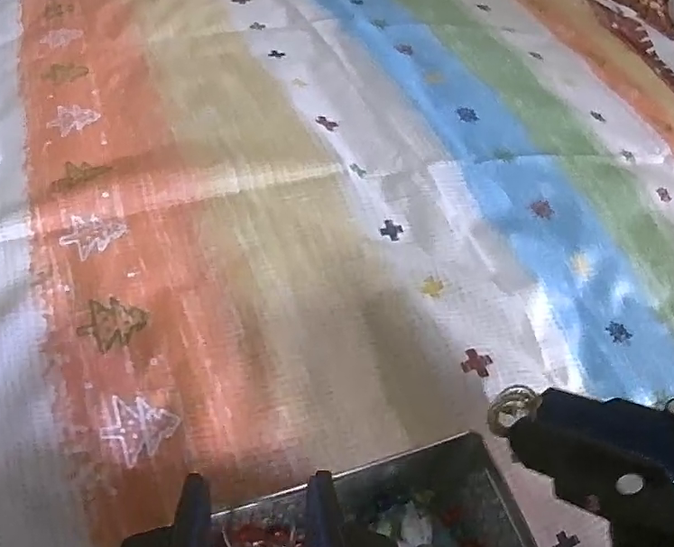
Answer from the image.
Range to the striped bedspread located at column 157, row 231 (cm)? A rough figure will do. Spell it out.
Thirty-four centimetres.
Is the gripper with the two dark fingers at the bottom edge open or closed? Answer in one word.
Open
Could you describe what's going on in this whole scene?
A cloth with bands of orange, tan, white, blue and green, printed with little trees, crosses and other small shapes, fills most of the view. At the bottom, two dark gripper fingers are in front of a metal tray with small colourful items in it. On the right, a black mechanical part has a gold-coloured ring-shaped item at its tip.
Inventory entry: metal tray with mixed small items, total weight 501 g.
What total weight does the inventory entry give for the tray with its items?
The inventory entry gives a total weight of 501 g.
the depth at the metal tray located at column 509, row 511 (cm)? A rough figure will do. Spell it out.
Twenty centimetres.
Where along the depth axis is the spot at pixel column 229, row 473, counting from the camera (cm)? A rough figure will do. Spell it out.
Twenty-five centimetres.
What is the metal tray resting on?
The metal tray is resting on a striped, patterned cloth.
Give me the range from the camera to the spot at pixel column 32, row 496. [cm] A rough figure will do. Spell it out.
Twenty-one centimetres.
